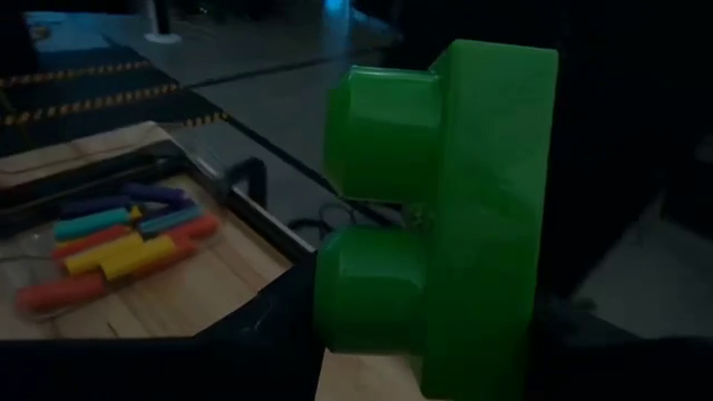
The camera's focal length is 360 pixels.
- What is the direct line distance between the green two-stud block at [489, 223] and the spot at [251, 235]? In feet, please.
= 1.6
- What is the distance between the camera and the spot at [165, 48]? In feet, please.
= 10.9
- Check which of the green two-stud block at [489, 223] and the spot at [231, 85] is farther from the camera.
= spot at [231, 85]
